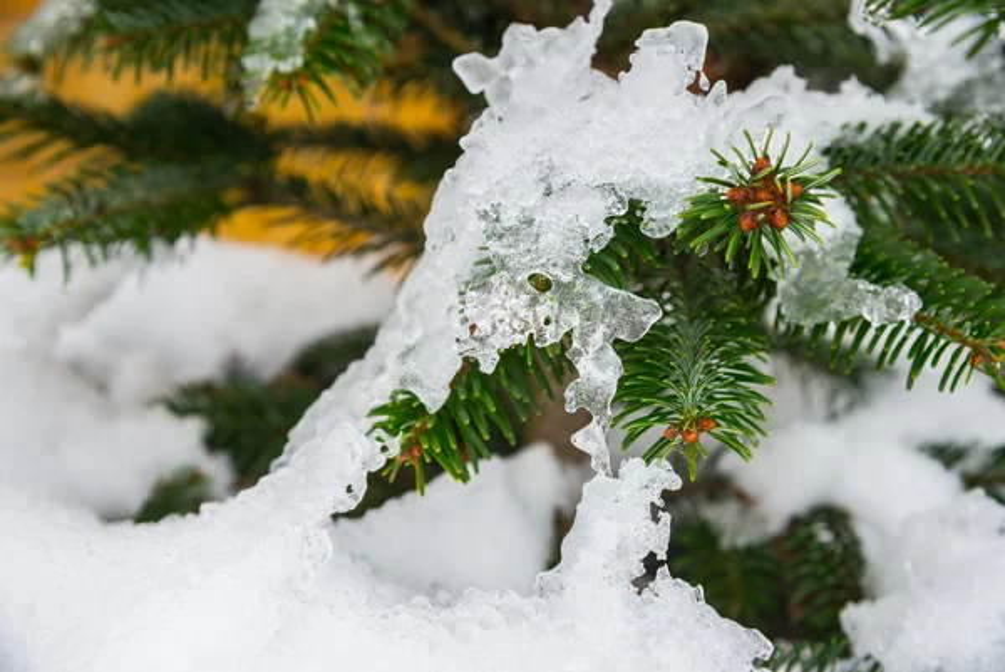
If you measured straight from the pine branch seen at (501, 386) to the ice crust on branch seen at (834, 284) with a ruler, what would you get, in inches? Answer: Roughly 3.4in in a straight line.
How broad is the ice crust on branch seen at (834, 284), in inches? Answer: I'd put it at 1.3in.
